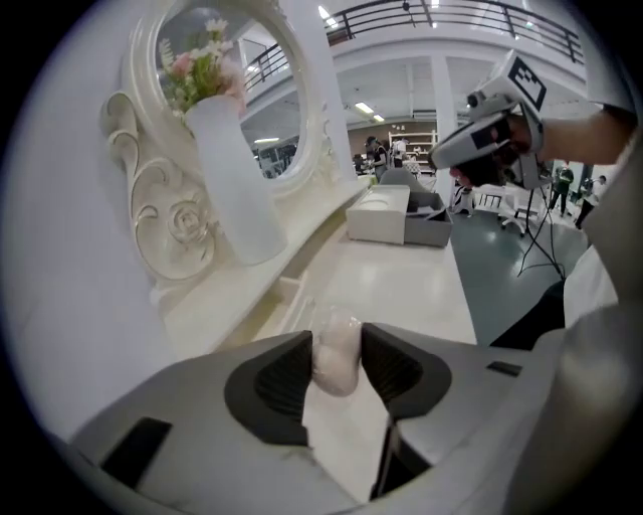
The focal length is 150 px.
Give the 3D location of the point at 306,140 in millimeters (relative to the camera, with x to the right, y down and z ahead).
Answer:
(-81, -368, 426)

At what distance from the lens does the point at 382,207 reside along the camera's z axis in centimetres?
36.0

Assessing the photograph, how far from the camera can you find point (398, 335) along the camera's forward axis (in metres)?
0.075

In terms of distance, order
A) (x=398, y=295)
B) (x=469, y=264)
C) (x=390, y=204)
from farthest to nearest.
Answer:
(x=469, y=264) → (x=390, y=204) → (x=398, y=295)

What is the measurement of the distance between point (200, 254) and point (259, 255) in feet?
0.361

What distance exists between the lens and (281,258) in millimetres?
231

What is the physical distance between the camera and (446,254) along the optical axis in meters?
0.286

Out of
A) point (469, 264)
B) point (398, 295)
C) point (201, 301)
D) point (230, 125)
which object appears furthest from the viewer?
point (469, 264)

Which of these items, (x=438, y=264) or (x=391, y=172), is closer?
(x=438, y=264)

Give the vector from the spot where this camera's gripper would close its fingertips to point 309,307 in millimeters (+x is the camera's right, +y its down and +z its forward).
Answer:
(-38, 22, 91)

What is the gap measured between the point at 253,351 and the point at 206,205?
0.249 m

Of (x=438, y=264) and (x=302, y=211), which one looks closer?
(x=438, y=264)

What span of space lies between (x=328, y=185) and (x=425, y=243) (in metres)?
0.402

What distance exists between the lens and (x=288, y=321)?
15.5 cm

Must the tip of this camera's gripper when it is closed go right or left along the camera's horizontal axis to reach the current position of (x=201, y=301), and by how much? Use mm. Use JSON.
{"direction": "left", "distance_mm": 200}

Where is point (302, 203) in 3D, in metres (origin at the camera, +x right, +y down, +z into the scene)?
(-0.084, -0.145, 0.428)

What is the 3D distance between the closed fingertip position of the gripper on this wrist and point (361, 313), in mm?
131

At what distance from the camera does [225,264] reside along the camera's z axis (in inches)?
9.59

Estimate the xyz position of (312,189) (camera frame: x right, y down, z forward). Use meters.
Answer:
(-0.060, -0.206, 0.469)

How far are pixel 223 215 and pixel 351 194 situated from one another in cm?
37.1

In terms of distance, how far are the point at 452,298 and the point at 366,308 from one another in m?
0.147

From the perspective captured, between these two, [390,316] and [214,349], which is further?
[390,316]

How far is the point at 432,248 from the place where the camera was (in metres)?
0.309

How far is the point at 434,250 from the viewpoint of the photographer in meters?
0.303

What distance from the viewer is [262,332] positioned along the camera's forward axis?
0.675 ft

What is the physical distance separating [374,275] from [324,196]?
0.324m

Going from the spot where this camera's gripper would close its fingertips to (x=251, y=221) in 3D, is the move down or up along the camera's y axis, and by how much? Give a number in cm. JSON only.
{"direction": "up", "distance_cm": 9.8}
